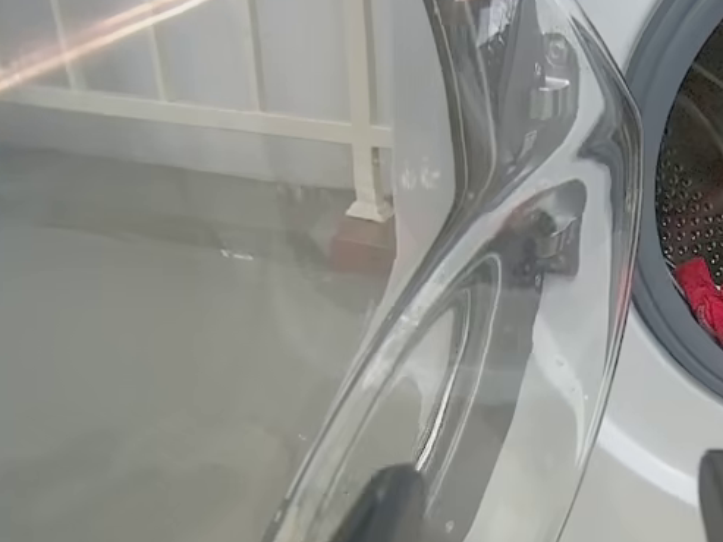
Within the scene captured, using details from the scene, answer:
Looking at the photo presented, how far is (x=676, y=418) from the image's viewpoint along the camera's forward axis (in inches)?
17.16

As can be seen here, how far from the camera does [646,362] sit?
43.0 centimetres

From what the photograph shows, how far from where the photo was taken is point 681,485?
442 millimetres

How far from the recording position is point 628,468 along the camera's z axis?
0.444 meters
